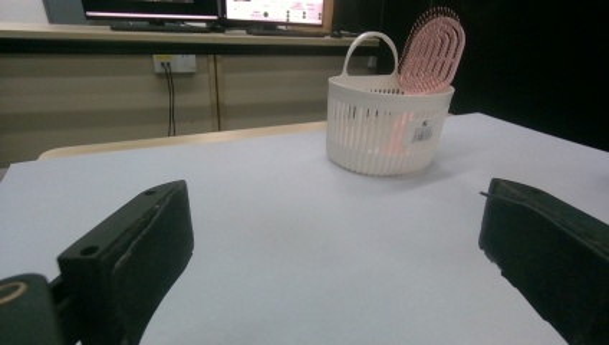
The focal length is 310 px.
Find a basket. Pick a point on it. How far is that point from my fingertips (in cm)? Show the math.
Where the fingertips would meet: pixel (331, 193), depth ≈ 11.4 cm
Basket: pixel (385, 122), depth ≈ 34.0 cm
Ahead = object depth − fingertip depth = 34.0 − 11.4 = 22.6 cm
Right of the fingertips ≈ 7.8 cm
Down from the fingertips ≈ -6.2 cm
Total distance = √(ahead² + right² + down²) = √(22.6² + 7.8² + (-6.2)²) = 24.7 cm
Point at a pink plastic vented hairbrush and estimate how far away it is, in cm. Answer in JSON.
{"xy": [428, 48], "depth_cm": 38.3}
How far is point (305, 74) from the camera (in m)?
1.617
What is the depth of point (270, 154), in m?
0.413
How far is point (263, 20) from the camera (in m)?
1.727
